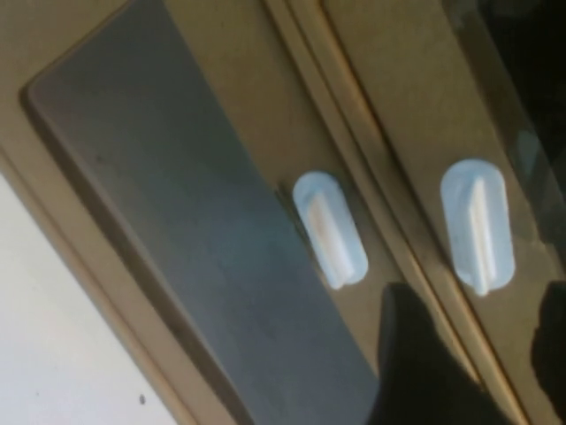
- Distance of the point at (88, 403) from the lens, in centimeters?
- Depth: 22.9 cm.
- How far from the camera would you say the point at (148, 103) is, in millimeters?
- Its depth is about 178 mm.
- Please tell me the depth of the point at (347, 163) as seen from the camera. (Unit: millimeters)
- The point at (347, 163) sits about 156 mm away.
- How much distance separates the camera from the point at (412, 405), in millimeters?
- Looks like 69 mm.
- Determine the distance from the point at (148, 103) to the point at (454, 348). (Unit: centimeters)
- About 12.8 cm.
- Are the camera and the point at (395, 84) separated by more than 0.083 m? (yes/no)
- Yes.
